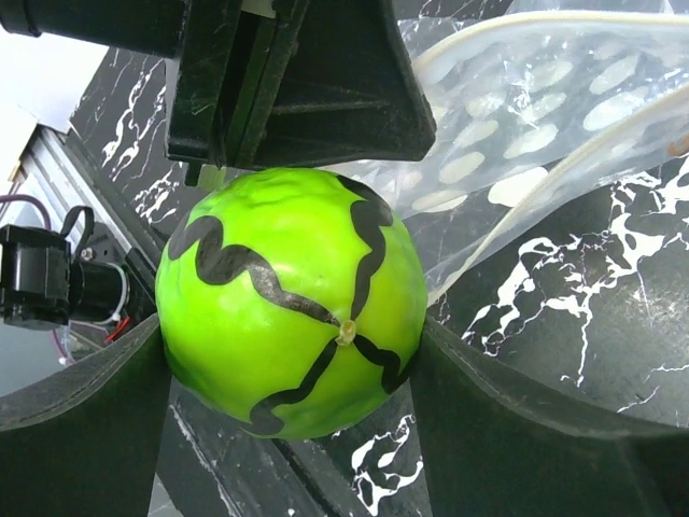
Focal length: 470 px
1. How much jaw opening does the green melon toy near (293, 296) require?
My estimate is 7.0 cm.
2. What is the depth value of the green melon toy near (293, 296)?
Estimated at 10.4 cm.
